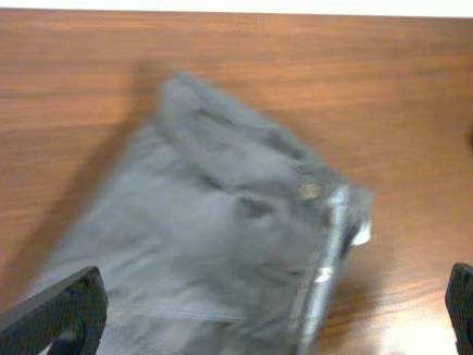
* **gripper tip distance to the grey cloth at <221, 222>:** 11 inches
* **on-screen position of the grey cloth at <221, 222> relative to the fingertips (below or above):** above
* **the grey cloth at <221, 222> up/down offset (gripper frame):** 6 inches down
